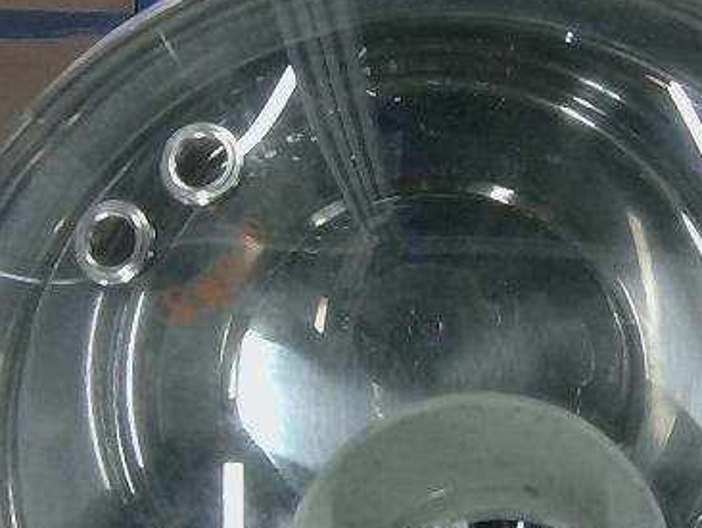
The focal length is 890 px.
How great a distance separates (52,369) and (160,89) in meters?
0.067

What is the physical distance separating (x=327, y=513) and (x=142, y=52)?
0.098 m

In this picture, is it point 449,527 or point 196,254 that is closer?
point 449,527

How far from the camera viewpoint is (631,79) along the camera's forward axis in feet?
0.631

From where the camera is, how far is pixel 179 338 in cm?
21.9

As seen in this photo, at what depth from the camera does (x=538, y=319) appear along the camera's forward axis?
22.8 cm

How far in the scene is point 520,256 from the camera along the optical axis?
0.735 feet

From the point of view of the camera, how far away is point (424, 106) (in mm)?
208

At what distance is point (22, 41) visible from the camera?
31.5cm

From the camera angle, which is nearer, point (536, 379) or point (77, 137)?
point (77, 137)

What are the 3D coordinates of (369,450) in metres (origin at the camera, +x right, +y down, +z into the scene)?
(0.003, 0.033, 0.161)

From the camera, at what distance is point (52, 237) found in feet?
0.642

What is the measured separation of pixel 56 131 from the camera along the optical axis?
0.612 feet

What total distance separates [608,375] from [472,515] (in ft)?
0.345

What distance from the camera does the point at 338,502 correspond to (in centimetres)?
15.9

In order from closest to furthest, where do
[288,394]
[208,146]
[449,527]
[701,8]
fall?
1. [449,527]
2. [701,8]
3. [208,146]
4. [288,394]

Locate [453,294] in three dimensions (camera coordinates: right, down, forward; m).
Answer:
(0.026, 0.008, 0.224)

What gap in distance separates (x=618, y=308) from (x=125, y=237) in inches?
4.83

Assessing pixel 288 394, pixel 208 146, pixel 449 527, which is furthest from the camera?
pixel 288 394

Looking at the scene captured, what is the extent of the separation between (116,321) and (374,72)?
0.082m

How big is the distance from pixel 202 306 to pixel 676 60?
122mm

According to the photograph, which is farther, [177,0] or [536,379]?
[536,379]

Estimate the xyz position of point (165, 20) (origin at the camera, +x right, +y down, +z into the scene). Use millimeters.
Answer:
(-37, -49, 182)
